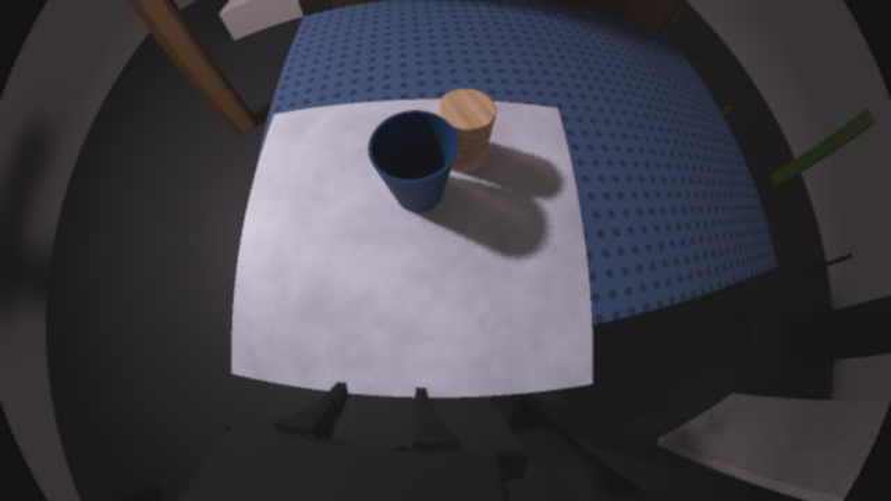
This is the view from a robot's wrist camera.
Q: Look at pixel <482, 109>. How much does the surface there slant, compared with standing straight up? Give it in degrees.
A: 90
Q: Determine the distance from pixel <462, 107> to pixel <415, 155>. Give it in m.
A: 0.075
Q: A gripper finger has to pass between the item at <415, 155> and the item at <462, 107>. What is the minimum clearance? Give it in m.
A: 0.007
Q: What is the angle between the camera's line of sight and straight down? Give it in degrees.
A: 15
